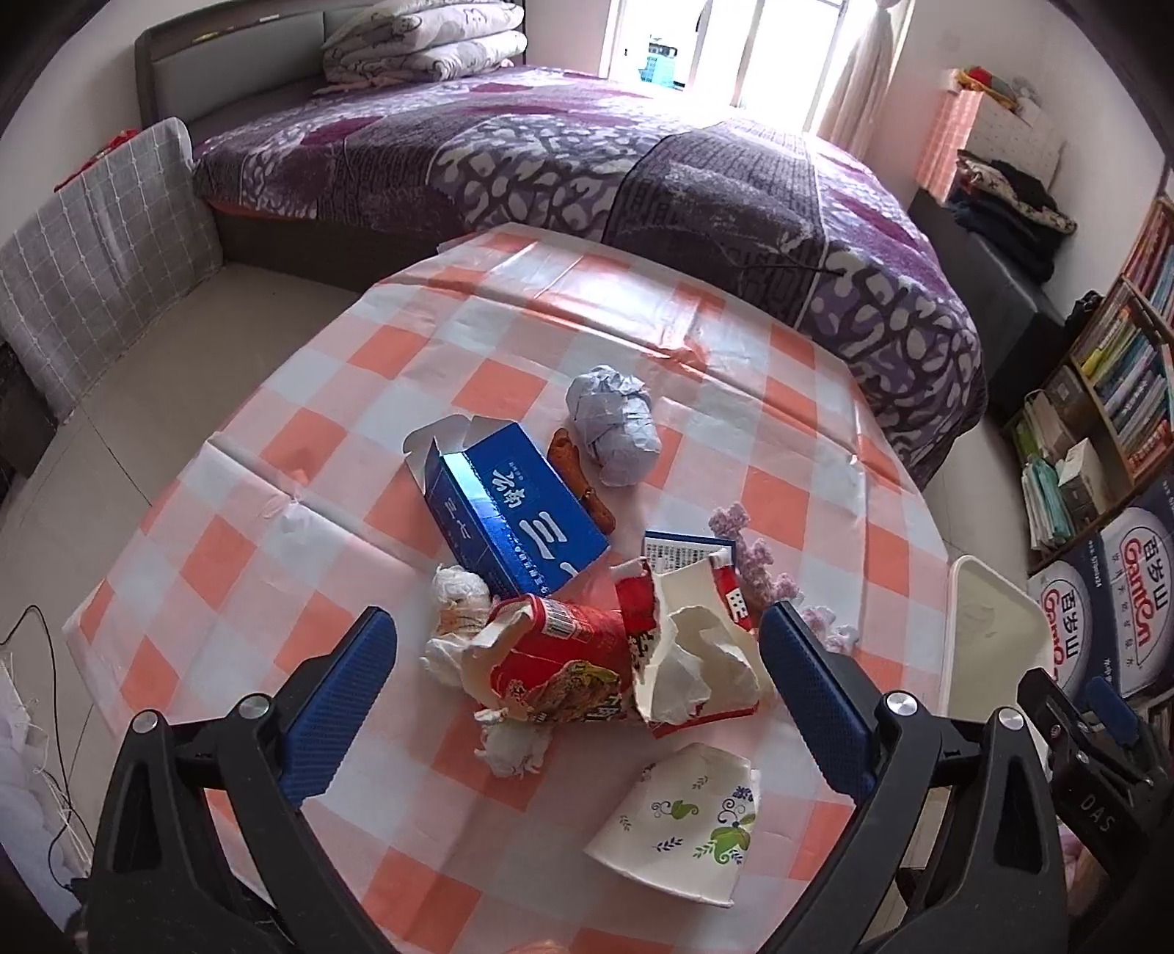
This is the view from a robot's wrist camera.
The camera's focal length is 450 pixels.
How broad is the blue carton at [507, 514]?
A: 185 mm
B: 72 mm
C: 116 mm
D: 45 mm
B

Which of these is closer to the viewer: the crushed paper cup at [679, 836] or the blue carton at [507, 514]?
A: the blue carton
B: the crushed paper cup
B

